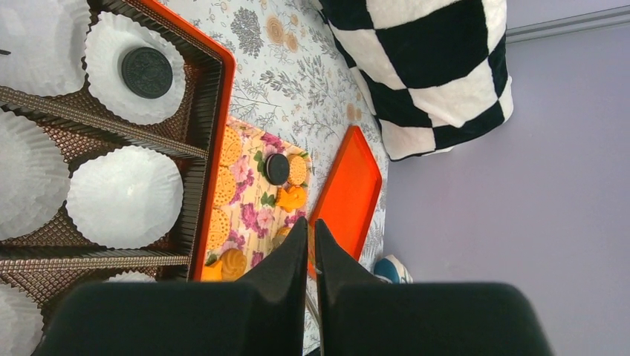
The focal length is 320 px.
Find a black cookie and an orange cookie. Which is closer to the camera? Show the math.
Black cookie: at (276, 163), depth ≈ 45.8 cm
Orange cookie: at (232, 146), depth ≈ 39.1 cm
Comparison: 39.1 < 45.8
Closer: orange cookie
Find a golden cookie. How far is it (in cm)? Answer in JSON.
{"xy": [232, 257], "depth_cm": 39.4}
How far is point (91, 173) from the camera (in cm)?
26.2
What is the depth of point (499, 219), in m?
0.793
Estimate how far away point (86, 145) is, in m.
0.260
